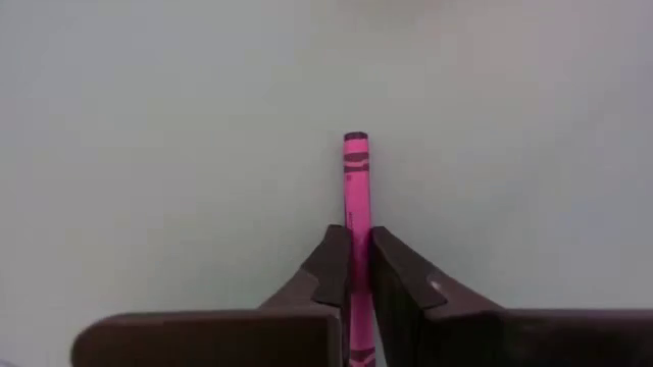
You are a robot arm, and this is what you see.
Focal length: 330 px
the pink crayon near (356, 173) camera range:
10.4 cm.
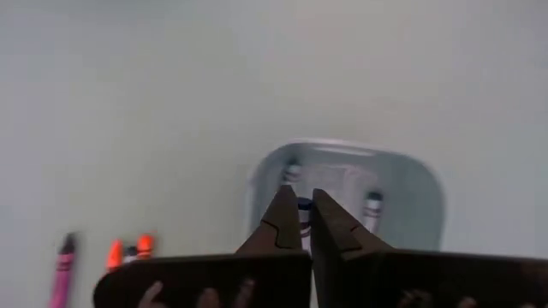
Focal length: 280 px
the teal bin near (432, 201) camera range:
19.8 cm.
